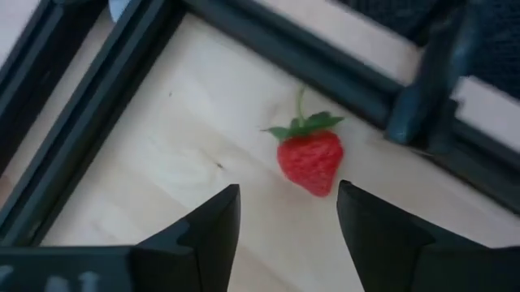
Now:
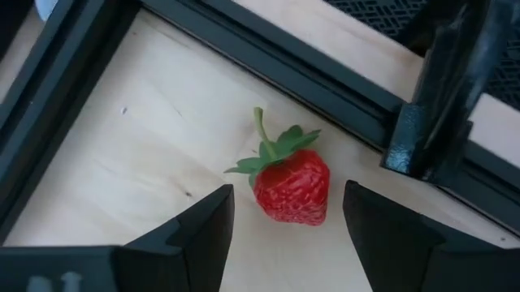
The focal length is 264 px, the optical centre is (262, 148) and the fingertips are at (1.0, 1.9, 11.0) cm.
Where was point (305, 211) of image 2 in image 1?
[318, 175]
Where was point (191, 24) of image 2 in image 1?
[228, 24]
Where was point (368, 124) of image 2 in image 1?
[373, 105]
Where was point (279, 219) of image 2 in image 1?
[295, 179]
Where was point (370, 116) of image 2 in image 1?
[374, 99]
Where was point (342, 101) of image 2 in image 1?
[352, 86]
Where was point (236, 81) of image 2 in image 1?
[264, 72]
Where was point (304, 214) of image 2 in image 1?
[316, 179]
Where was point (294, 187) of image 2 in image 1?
[313, 152]
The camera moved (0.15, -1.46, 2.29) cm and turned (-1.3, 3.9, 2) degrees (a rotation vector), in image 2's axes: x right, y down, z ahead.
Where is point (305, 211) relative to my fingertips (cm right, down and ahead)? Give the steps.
Same point in image 1: (318, 175)
Lens distortion: small
With the camera's turn undone = (318, 175) rotated by (1.3, -3.9, -2) degrees = (300, 167)
Parallax in y = 167 − 211 = -44 px
Pixels from centre = 167 − 148 = 19 px
Depth = (focal length × move down − pixels from centre × move ahead) / parallax = (264 × (-1.46) − 19 × 2.29) / (-44) = (-385.44 − 43.51) / (-44) = -428.95 / (-44) = 9.7 cm
Right of the camera = (x − centre x) × depth / focal length = (305 − 262) × 9.7 / 264 = 1.6 cm
Down from the camera = (y − centre y) × depth / focal length = (211 − 148) × 9.7 / 264 = 2.3 cm
From the fingertips = (right, down, depth) − fingertips = (1.6, 2.3, 9.7) − (1.0, 1.9, 11.0) = (0.6, 0.4, -1.3) cm
Between the fingers? yes
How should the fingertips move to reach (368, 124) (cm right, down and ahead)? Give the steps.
Same point in image 1: (373, 105)
Lens distortion: small
With the camera's turn undone = (373, 105) rotated by (1.3, -3.9, -2) degrees = (351, 97)
Parallax in y = 97 − 124 = -27 px
Pixels from centre = 97 − 148 = -51 px
Depth = (focal length × move down − pixels from centre × move ahead) / parallax = (264 × (-1.46) − (-51) × 2.29) / (-27) = (-385.44 − (-116.79)) / (-27) = -268.65 / (-27) = 9.9 cm
Right of the camera = (x − centre x) × depth / focal length = (368 − 262) × 9.9 / 264 = 4.0 cm
Down from the camera = (y − centre y) × depth / focal length = (124 − 148) × 9.9 / 264 = -0.9 cm
From the fingertips = (right, down, depth) − fingertips = (4.0, -0.9, 9.9) − (1.0, 1.9, 11.0) = (3.0, -2.8, -1.1) cm
Between the fingers? no
